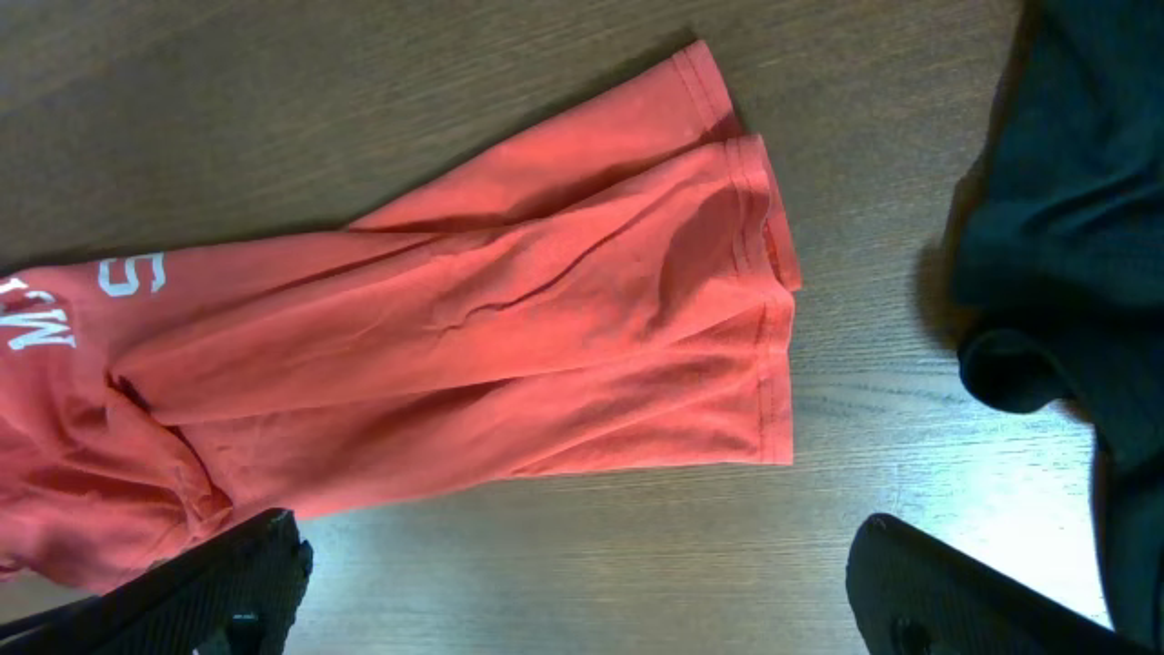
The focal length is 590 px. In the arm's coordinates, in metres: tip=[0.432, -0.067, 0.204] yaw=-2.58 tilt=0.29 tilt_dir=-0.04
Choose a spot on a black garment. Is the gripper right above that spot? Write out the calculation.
Black garment: pixel (1061, 248)
Going straight down, the gripper lands at: (676, 303)
Gap right in the image: about 0.150 m
Gap up in the image: about 0.028 m
Image right, in the arm's axes = (cos(yaw), sin(yaw)) = (cos(-2.58), sin(-2.58)) = (-0.846, -0.533)
Image up, in the arm's axes = (-sin(yaw), cos(yaw)) = (0.533, -0.846)
Move = gap right * image right + gap up * image up = 0.150 * (-0.846, -0.533) + 0.028 * (0.533, -0.846) = (-0.112, -0.104) m
New position = tip + move = (0.432, -0.067) + (-0.112, -0.104) = (0.320, -0.171) m
Distance to move = sqrt((-0.112)^2 + (-0.104)^2) = 0.153 m
Lined up (within 0.02 m)? 0.153 >= 0.02, so no
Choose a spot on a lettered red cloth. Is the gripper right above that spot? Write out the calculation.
Lettered red cloth: pixel (531, 328)
Going straight down, the gripper lands at: (676, 303)
Gap right in the image: about -0.070 m
Gap up in the image: about -0.019 m
Image right, in the arm's axes = (cos(yaw), sin(yaw)) = (cos(-2.58), sin(-2.58)) = (-0.846, -0.533)
Image up, in the arm's axes = (-sin(yaw), cos(yaw)) = (0.533, -0.846)
Move = gap right * image right + gap up * image up = -0.070 * (-0.846, -0.533) + (-0.019) * (0.533, -0.846) = (0.049, 0.053) m
New position = tip + move = (0.432, -0.067) + (0.049, 0.053) = (0.481, -0.014) m
Distance to move = sqrt(0.049^2 + 0.053^2) = 0.072 m
Lined up (within 0.02 m)? 0.072 >= 0.02, so no
